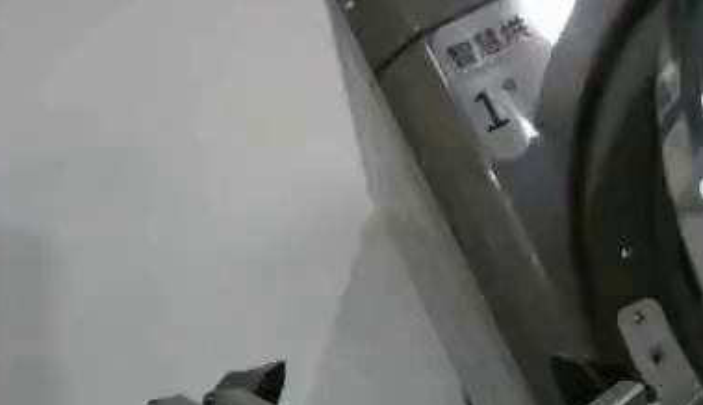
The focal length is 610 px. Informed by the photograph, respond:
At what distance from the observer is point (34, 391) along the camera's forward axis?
1.272 meters

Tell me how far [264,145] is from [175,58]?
31.2cm

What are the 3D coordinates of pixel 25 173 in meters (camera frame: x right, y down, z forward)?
(-0.724, -0.062, 1.419)

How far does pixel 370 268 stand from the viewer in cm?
126.9

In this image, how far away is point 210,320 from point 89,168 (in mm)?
449

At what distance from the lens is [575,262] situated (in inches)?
17.10

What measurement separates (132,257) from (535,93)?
1075 millimetres

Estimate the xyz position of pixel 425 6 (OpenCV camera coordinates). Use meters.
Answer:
(0.061, -0.157, 0.497)

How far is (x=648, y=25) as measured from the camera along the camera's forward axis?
464 mm

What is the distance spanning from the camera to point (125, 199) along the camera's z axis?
1373 mm

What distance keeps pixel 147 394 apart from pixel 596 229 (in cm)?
106.1

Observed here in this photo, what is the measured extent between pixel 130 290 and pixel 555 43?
42.85 inches

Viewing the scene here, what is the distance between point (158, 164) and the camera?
139.0 centimetres

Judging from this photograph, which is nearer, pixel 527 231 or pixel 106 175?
pixel 527 231

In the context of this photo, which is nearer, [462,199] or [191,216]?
[462,199]

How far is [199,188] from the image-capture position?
136.1cm

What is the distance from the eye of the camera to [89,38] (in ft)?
4.939

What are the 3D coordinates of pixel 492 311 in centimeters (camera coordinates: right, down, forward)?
(10.8, 8.3, 45.8)

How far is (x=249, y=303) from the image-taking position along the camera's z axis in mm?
1275

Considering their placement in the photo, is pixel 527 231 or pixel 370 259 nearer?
pixel 527 231

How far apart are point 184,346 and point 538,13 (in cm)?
102.4
